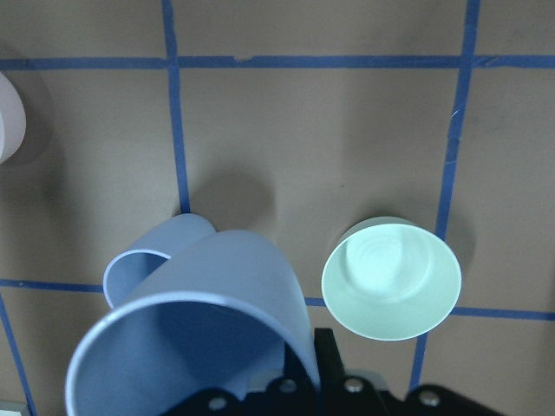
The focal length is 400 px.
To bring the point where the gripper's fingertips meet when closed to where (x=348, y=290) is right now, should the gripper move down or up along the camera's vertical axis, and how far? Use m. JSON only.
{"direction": "down", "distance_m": 0.025}

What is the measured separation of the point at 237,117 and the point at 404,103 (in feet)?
0.474

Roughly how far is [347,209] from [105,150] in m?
0.237

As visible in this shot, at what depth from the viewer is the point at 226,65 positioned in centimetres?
34.4

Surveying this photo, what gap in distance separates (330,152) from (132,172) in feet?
0.627

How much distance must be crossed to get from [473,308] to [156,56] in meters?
0.384

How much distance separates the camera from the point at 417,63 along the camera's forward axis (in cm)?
32.7

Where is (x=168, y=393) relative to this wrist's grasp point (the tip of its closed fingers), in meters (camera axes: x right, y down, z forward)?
(-0.060, 0.023, 0.015)

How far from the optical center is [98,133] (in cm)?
37.9

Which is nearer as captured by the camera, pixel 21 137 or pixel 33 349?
pixel 21 137

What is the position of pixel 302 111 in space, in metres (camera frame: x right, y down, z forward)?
(0.020, -0.084, 0.351)

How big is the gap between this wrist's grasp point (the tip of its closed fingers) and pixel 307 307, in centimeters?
27.0

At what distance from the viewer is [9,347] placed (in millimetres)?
496

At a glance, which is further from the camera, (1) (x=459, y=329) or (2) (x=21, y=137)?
(1) (x=459, y=329)

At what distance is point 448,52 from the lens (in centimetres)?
32.1

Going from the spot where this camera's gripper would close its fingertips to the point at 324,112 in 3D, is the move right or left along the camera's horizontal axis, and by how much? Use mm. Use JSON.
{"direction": "right", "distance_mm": 28}

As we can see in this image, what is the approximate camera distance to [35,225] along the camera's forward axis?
0.425 meters

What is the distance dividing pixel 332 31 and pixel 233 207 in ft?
0.589

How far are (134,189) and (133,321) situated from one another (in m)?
0.246

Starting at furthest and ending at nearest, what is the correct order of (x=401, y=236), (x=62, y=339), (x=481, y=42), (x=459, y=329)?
(x=62, y=339)
(x=459, y=329)
(x=401, y=236)
(x=481, y=42)

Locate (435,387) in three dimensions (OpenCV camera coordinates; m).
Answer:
(0.041, 0.048, 0.107)

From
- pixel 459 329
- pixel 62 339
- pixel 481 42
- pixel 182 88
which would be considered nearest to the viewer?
pixel 481 42

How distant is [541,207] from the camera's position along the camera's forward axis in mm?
359

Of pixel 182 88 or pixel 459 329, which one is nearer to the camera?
pixel 182 88

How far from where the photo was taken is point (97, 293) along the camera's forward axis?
0.450 meters

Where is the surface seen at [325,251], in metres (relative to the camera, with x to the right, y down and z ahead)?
(0.046, 0.043, 0.399)

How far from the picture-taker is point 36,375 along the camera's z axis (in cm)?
50.9
